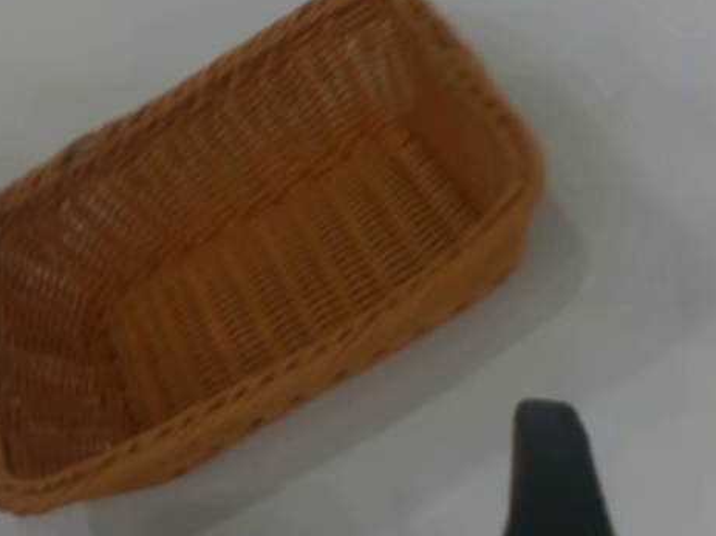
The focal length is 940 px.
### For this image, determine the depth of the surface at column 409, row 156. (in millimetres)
523 millimetres

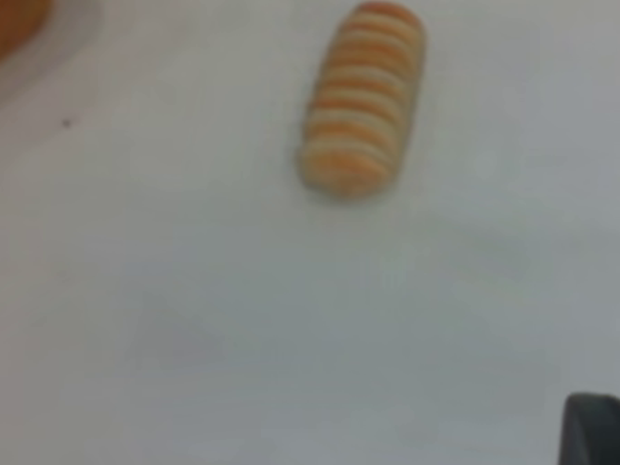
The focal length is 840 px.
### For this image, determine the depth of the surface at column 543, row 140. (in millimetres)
514 millimetres

